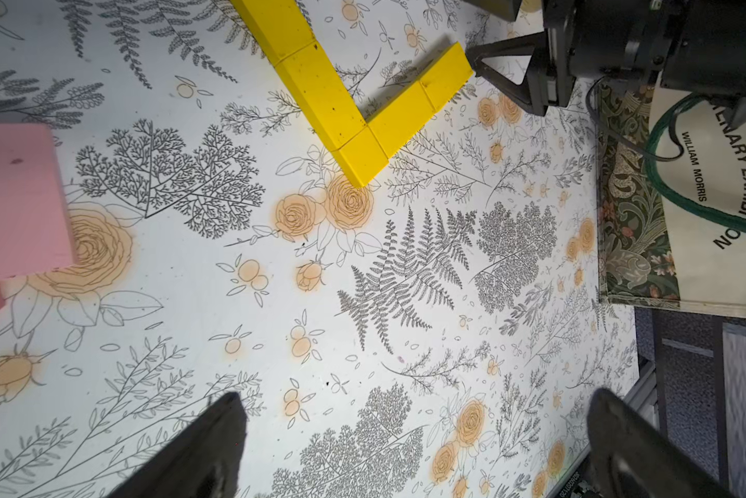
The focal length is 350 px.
Before grasping the pink block at (2, 158), what lateral and vertical alignment move is needed? Reply in plain English.

Getting the TCP in line with the pink block at (2, 158) takes 16.7 cm left and 4.0 cm up.

Give the along-axis distance from the fingertip plane to the pink block at (2, 158). Reply in plain English.

In the gripper's forward direction, the gap from the tips to the pink block at (2, 158) measures 7.4 cm.

